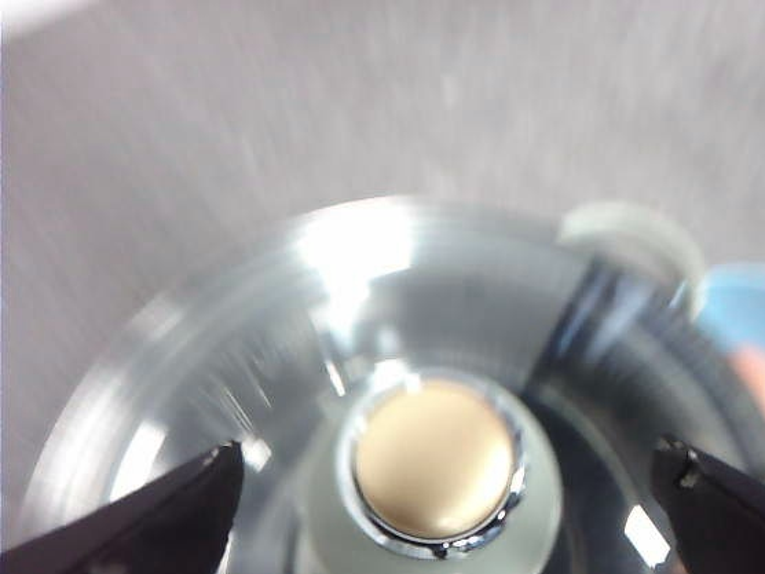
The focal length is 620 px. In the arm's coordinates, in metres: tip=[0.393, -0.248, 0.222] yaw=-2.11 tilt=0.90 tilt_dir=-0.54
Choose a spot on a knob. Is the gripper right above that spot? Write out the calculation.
Knob: at (436, 461)
Going straight down, the gripper lands at: (450, 481)
Error right in the image ≈ -0.003 m
Error up in the image ≈ 0.004 m
Image right, in the arm's axes = (cos(yaw), sin(yaw)) = (cos(-2.11), sin(-2.11)) = (-0.513, -0.858)
Image up, in the arm's axes = (-sin(yaw), cos(yaw)) = (0.858, -0.513)
Move = error right × image right + error up × image up = -0.003 × (-0.513, -0.858) + 0.004 × (0.858, -0.513) = (0.005, 0.001) m
Goal = tip + move = (0.393, -0.248) + (0.005, 0.001) = (0.398, -0.247) m
Distance to move = √(0.005² + 0.001²) = 0.005 m
Lined up (within 0.02 m)? 0.005 < 0.02, so yes
